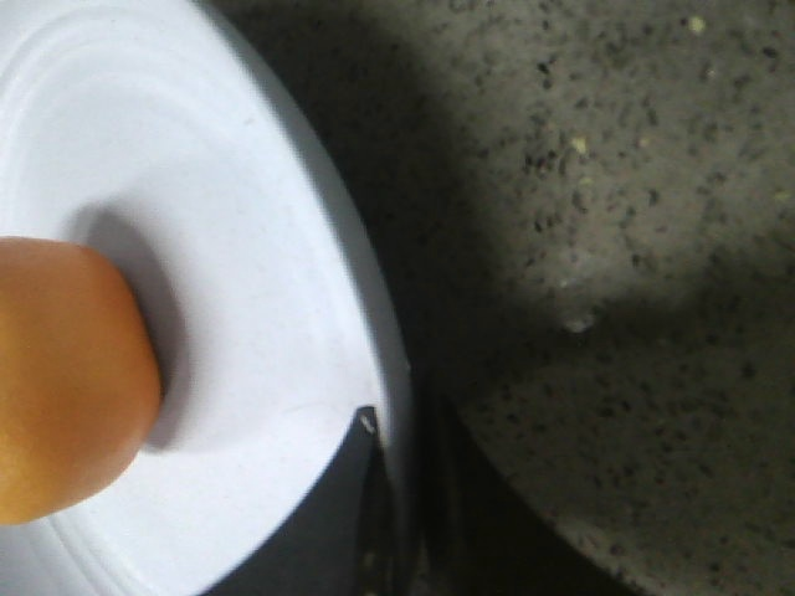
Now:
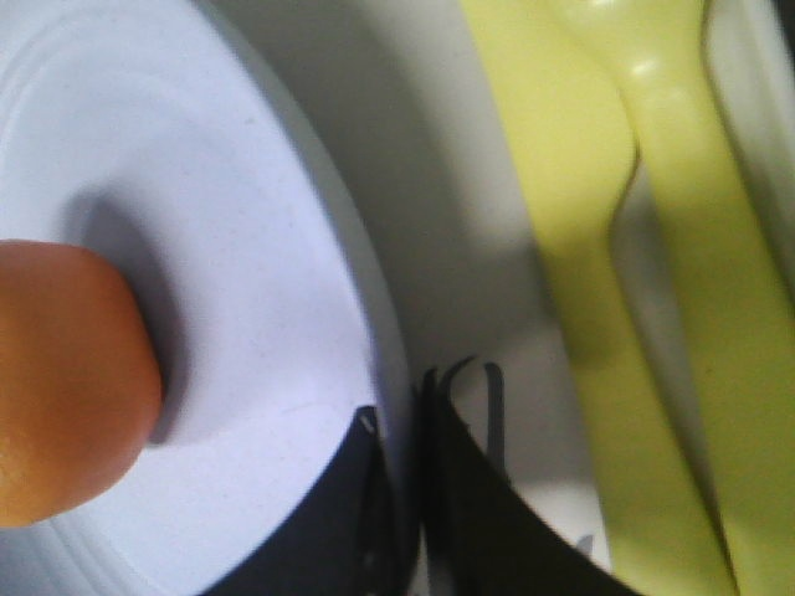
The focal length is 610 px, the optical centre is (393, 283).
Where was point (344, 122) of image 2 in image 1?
out of view
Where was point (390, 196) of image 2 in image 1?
out of view
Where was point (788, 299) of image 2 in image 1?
out of view
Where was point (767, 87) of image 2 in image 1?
out of view
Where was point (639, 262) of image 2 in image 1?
out of view
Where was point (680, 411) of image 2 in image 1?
out of view
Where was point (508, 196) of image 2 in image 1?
out of view
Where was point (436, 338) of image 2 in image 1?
out of view
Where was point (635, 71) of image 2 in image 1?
out of view
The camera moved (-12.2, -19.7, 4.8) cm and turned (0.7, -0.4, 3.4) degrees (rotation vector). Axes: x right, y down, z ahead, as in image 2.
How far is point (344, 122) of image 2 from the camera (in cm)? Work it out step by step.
In image 1: out of view, so can't triangulate
Estimated depth ≈ 13.7 cm
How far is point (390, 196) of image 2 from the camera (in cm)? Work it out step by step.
In image 1: out of view, so can't triangulate
Estimated depth ≈ 13.3 cm
